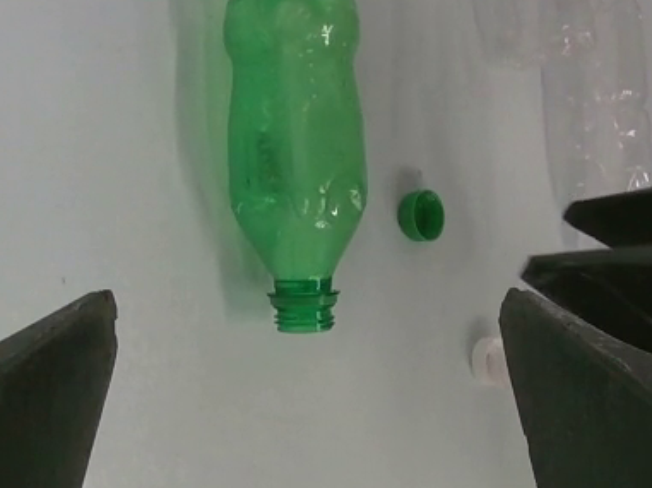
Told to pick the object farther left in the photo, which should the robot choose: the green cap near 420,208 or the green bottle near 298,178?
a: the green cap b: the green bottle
b
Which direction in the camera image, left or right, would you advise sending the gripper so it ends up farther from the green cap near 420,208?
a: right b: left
b
